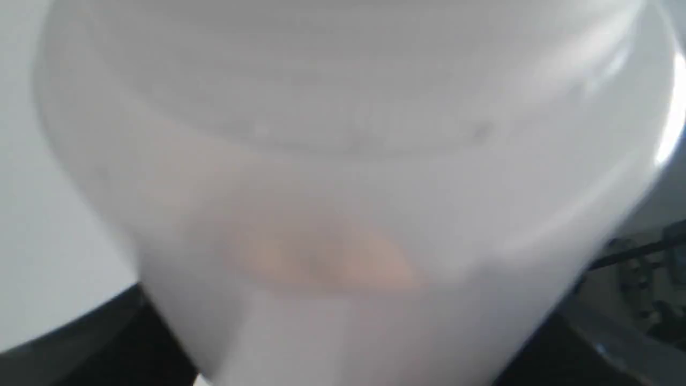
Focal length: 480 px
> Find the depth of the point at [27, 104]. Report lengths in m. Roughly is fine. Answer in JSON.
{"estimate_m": 0.34}
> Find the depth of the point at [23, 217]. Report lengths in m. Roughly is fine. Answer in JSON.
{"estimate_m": 0.32}
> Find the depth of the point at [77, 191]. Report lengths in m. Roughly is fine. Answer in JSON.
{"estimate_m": 0.33}
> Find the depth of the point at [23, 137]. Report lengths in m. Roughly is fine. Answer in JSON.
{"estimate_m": 0.33}
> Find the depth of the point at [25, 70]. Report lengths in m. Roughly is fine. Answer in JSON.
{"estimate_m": 0.35}
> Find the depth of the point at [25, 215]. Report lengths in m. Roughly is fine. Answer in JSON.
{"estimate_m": 0.32}
